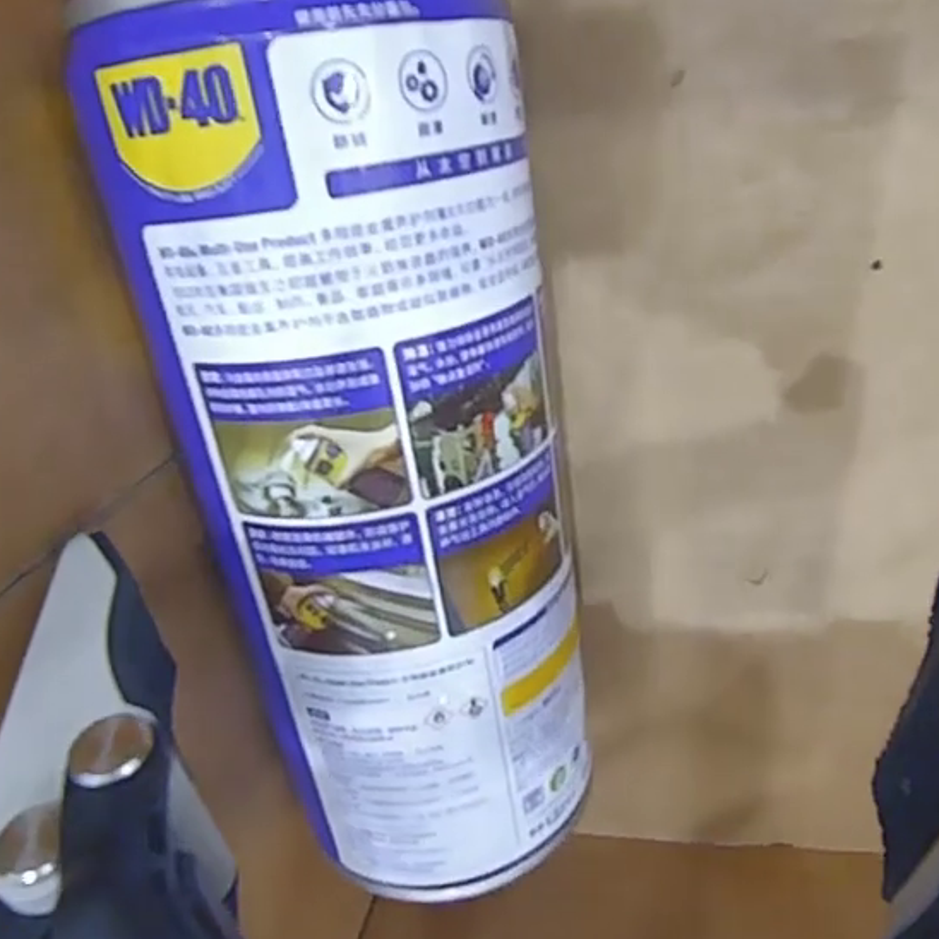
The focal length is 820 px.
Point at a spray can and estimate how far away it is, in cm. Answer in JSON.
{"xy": [292, 77], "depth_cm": 9.4}
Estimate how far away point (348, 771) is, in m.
0.146
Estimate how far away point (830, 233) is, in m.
0.152
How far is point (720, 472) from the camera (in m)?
0.178
